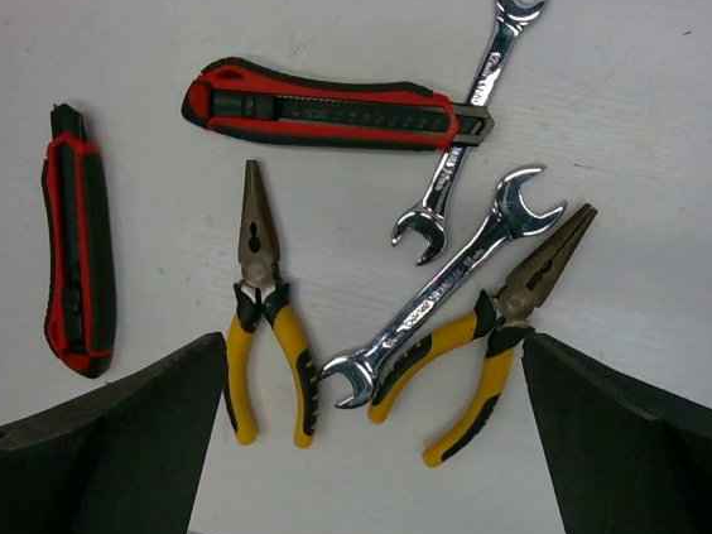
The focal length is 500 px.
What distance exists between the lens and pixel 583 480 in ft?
0.342

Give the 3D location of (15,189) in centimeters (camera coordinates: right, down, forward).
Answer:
(-20.6, -4.7, 30.8)

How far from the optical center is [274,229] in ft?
0.903

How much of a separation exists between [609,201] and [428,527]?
21.1cm

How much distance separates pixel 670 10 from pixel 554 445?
0.694 ft

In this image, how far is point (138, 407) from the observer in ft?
0.322

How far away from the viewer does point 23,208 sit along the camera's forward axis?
30.9 cm

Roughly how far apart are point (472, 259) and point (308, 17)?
0.150 meters

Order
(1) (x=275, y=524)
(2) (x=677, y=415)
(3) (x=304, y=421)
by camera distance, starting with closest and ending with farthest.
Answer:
(2) (x=677, y=415) < (3) (x=304, y=421) < (1) (x=275, y=524)

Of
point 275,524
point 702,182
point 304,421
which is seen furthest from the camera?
point 275,524

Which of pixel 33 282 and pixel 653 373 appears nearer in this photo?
pixel 653 373

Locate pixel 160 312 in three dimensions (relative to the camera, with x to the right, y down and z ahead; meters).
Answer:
(-0.117, 0.027, 0.302)

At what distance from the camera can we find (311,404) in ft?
0.912

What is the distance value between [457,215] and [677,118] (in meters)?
0.112

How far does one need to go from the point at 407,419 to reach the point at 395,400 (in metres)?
0.013

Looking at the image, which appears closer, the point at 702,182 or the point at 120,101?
the point at 702,182

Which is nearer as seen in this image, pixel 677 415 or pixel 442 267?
pixel 677 415

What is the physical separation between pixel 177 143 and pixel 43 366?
0.175 meters

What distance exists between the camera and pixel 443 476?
283mm

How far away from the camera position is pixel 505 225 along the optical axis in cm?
24.8

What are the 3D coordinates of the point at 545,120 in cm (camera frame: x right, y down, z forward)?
(9.3, -7.2, 23.8)

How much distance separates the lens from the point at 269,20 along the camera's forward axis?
0.848 ft

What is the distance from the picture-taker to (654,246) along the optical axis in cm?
23.8
